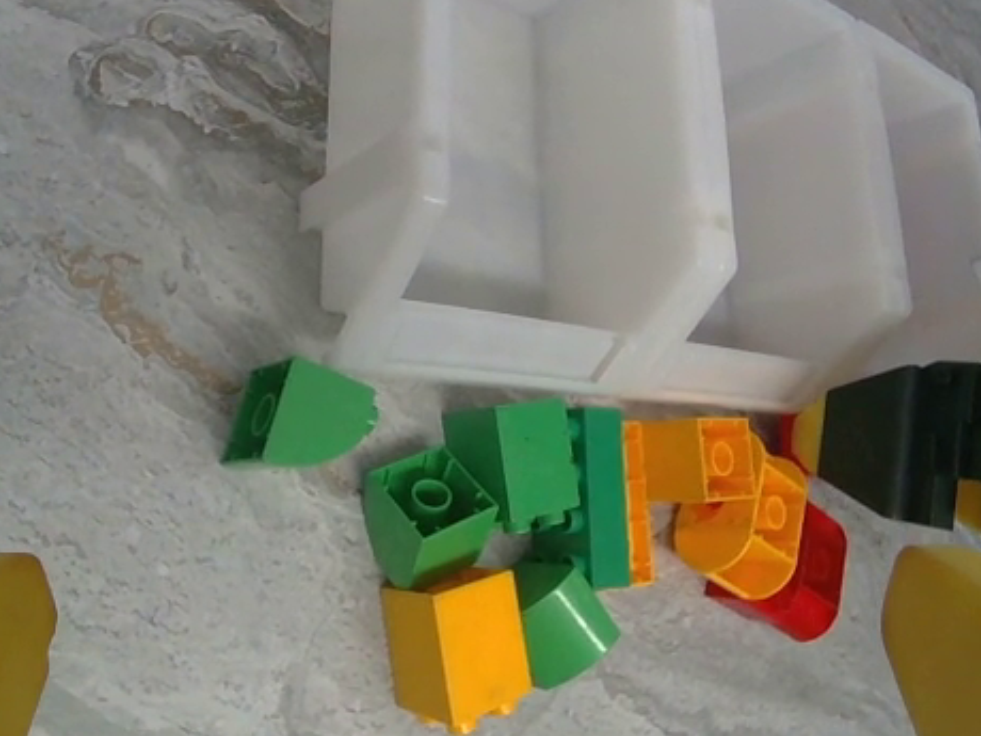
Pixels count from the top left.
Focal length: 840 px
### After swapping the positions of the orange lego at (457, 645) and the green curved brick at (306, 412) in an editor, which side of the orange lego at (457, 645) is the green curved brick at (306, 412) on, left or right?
Right.

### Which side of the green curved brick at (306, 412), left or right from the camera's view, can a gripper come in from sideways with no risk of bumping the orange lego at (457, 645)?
Left.

